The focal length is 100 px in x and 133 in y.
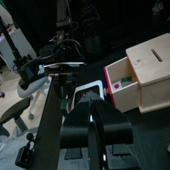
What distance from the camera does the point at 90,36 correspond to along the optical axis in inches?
23.52

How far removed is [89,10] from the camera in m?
0.541
